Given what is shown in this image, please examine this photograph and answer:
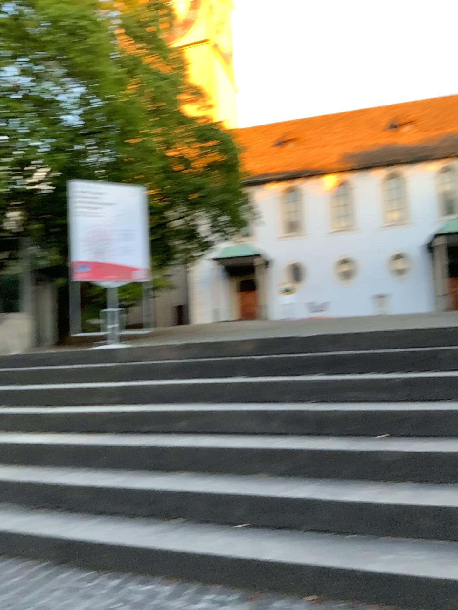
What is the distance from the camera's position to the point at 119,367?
4.43 meters

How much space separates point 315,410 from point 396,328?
1254 mm

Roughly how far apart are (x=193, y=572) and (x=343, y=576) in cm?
64

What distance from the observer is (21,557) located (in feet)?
8.11

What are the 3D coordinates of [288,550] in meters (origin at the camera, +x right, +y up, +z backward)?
(0.25, -1.02, -2.07)

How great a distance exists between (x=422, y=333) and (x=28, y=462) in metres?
2.87

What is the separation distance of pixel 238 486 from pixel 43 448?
149 centimetres

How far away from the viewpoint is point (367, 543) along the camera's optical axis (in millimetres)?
2080

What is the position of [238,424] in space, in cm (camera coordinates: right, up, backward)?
(7, -80, -323)

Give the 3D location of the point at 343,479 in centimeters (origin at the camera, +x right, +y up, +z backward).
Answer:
(56, -88, -249)

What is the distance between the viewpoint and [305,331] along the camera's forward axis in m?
4.20

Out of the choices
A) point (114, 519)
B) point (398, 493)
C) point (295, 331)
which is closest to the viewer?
point (398, 493)

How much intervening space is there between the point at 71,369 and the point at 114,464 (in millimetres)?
1735

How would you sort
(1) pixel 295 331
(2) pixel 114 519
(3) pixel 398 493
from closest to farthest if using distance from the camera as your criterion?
(3) pixel 398 493 → (2) pixel 114 519 → (1) pixel 295 331

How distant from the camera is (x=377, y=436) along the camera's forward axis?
2756 mm

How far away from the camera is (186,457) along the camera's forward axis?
9.64 ft

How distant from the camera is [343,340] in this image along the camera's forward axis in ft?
12.6

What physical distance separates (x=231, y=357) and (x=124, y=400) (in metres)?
0.87

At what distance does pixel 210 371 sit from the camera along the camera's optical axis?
12.6 ft

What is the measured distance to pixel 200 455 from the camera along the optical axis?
2930 millimetres

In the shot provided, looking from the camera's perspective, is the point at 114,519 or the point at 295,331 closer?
the point at 114,519
